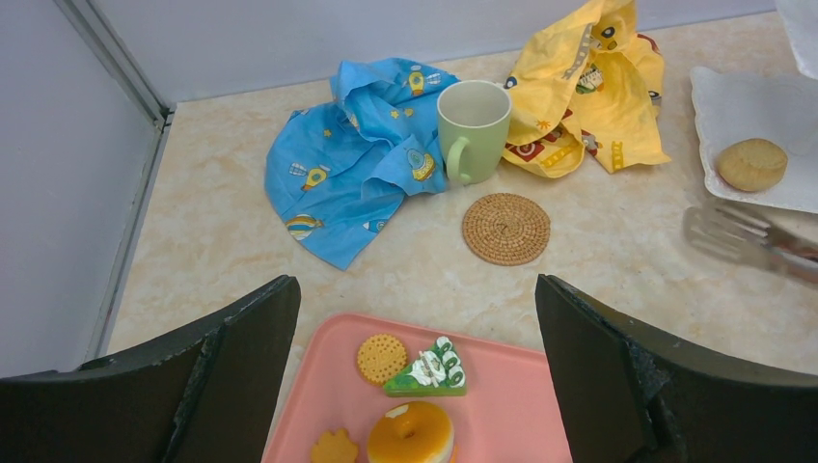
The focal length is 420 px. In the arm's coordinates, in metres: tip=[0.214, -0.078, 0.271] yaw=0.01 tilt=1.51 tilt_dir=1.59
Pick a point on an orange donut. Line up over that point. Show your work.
Orange donut: at (413, 431)
Spot straight below the gripper: (436, 422)
Error right in the picture ≈ -0.019 m
Error up in the picture ≈ -0.006 m
Picture right, in the arm's axes = (cos(yaw), sin(yaw)) = (cos(0.01), sin(0.01)) = (1.000, 0.010)
Picture up, in the arm's axes = (-sin(yaw), cos(yaw)) = (-0.010, 1.000)
Move = error right · picture right + error up · picture up = -0.019 · (1.000, 0.010) + (-0.006) · (-0.010, 1.000) = (-0.019, -0.006) m
Goal = tip + move = (0.214, -0.078) + (-0.019, -0.006) = (0.195, -0.084) m
Distance to move = √((-0.019)² + (-0.006)²) = 0.01992 m
Already lined up (within 0.02 m)? 0.01992 < 0.02, so yes
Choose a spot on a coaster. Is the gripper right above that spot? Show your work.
Coaster: at (506, 224)
Spot straight below the gripper: (436, 422)
Error right in the picture ≈ 0.084 m
Error up in the picture ≈ 0.216 m
Picture right, in the arm's axes = (cos(yaw), sin(yaw)) = (cos(0.01), sin(0.01)) = (1.000, 0.010)
Picture up, in the arm's axes = (-sin(yaw), cos(yaw)) = (-0.010, 1.000)
Move = error right · picture right + error up · picture up = 0.084 · (1.000, 0.010) + 0.216 · (-0.010, 1.000) = (0.082, 0.217) m
Goal = tip + move = (0.214, -0.078) + (0.082, 0.217) = (0.296, 0.139) m
Distance to move = √(0.082² + 0.217²) = 0.232 m
Lined up (within 0.02 m)? 0.232 ≥ 0.02, so no
